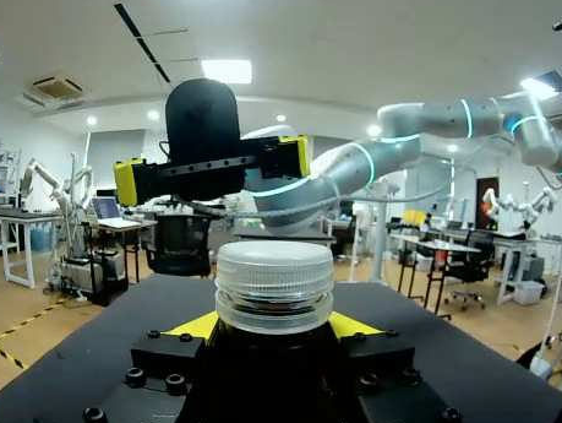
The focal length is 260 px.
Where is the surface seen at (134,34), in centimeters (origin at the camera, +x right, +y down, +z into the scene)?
(-128.3, -158.6, 163.9)

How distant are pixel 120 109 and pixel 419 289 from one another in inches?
202.04

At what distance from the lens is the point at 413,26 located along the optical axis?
5.012 feet

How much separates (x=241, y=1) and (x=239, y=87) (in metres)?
1.63

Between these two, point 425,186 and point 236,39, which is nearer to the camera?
point 236,39

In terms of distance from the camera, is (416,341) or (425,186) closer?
(416,341)

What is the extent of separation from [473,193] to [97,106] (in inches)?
285.06

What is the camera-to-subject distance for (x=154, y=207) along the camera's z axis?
4056 mm

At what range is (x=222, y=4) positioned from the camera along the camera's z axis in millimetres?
1457

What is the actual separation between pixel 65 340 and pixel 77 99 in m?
4.08

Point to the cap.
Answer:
(274, 282)

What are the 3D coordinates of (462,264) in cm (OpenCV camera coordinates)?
(237.8, 68.1, 274.4)

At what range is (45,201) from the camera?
3.18 meters

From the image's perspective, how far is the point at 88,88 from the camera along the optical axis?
2.47 metres

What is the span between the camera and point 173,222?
1.90 meters

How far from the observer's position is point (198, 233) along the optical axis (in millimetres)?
2075

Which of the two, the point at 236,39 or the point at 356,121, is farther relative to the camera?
the point at 356,121

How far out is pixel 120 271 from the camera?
7.393 ft
